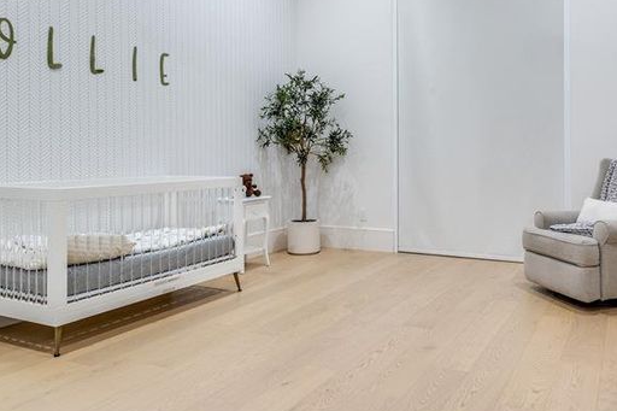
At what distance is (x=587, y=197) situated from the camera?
359 cm

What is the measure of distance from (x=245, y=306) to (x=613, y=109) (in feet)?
9.81

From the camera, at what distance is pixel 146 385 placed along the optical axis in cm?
220

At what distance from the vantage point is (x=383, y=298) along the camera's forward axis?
3.20 meters

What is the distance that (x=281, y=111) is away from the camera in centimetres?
456

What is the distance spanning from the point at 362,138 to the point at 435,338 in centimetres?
263

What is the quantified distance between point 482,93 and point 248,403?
3140 mm

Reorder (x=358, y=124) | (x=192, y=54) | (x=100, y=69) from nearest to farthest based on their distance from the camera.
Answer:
1. (x=100, y=69)
2. (x=192, y=54)
3. (x=358, y=124)

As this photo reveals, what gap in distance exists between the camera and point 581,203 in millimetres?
3625

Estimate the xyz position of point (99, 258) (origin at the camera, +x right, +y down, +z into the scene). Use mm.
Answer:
(-1004, 251, 2766)

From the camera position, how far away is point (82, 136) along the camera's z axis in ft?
11.0

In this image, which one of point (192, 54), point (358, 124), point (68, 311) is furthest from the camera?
point (358, 124)

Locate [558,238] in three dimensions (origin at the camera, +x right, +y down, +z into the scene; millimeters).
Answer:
(1482, 196, 2799)

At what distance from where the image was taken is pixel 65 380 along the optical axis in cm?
232

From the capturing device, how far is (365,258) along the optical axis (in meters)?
4.41

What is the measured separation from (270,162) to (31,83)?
2102 millimetres

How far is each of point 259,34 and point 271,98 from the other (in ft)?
1.90

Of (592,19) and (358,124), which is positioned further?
(358,124)

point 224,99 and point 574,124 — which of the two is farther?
point 224,99

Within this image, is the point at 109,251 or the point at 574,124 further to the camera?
the point at 574,124

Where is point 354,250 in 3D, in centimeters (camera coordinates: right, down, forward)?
(46, 41, 481)

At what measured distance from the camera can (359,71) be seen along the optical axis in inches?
186

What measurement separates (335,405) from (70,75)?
8.29 feet
